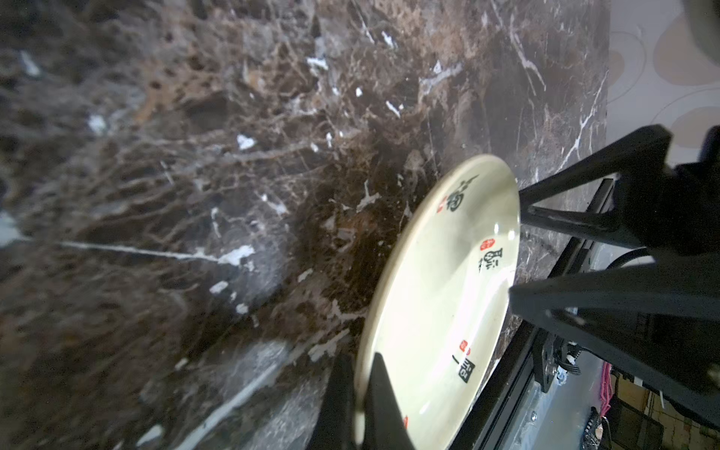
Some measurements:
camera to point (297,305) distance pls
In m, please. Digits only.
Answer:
0.097
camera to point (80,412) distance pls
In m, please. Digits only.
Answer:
0.063
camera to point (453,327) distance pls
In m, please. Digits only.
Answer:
0.156
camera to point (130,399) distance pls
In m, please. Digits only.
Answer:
0.069
